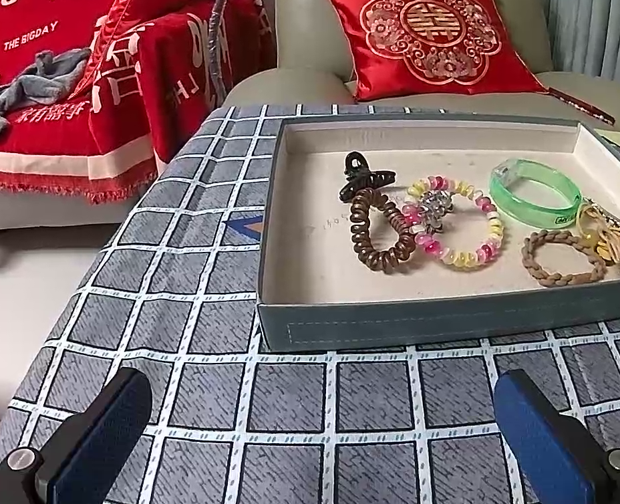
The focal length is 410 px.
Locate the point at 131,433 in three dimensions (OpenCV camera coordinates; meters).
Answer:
(-0.044, 0.044, 0.087)

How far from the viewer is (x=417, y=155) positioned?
13.39 inches

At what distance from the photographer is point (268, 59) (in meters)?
1.311

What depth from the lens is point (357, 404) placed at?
0.576 feet

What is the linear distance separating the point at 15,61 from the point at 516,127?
175.0 centimetres

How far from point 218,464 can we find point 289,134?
0.867ft

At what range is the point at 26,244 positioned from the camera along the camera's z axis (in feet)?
4.027

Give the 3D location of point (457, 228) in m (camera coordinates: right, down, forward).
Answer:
(0.097, -0.015, 0.258)

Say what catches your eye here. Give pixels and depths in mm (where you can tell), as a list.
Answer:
- pink-and-yellow beaded bracelet (455, 224)
- brown spiral hair tie (379, 234)
- red throw (64, 23): 1166 mm
- bench (318, 484): 148 mm

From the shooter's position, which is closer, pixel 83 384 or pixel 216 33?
pixel 83 384

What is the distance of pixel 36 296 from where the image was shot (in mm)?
1038

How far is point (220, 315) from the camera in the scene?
0.734 ft

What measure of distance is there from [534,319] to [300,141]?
0.786ft

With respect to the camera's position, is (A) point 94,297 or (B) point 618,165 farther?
(B) point 618,165

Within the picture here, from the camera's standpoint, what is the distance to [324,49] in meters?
0.946

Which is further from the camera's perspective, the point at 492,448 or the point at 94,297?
the point at 94,297

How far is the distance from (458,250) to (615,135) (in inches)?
13.54

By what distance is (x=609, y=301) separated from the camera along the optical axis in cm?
17.9
